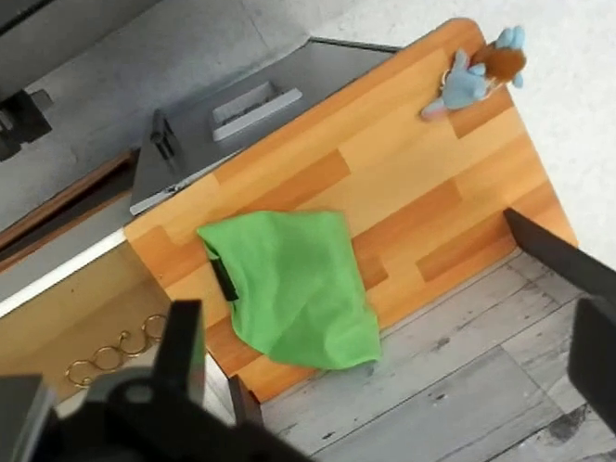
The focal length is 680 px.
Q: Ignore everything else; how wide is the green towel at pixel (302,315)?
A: 13.7 centimeters.
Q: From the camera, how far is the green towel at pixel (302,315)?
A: 68.5 centimeters.
